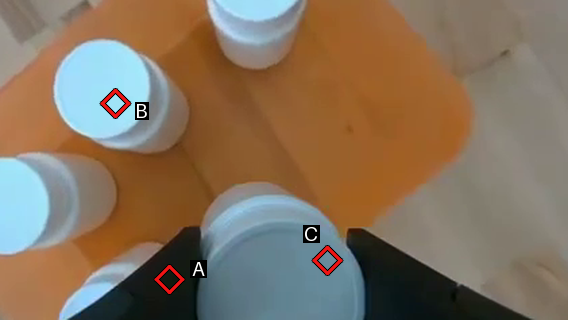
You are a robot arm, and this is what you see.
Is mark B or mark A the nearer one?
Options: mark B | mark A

mark A

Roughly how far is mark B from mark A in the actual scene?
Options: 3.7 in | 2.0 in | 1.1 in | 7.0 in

3.7 in

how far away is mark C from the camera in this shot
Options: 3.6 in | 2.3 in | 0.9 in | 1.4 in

3.6 in

